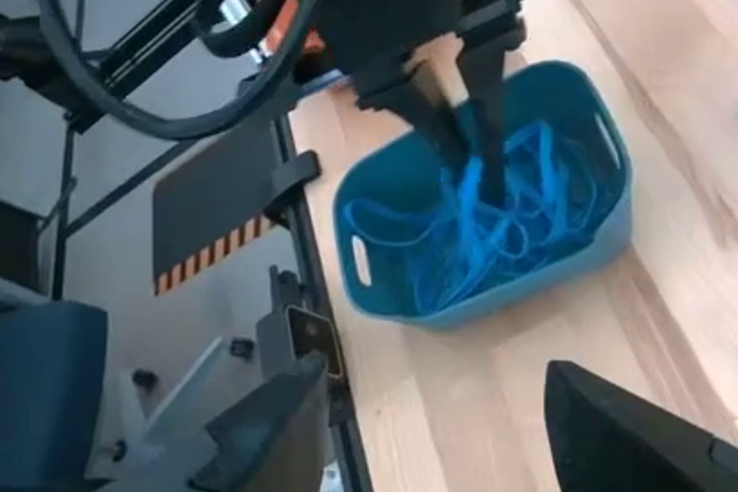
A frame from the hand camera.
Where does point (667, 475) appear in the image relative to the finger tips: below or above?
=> Below.
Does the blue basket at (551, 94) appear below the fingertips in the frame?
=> No.
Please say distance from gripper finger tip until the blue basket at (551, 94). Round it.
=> Around 24 cm.
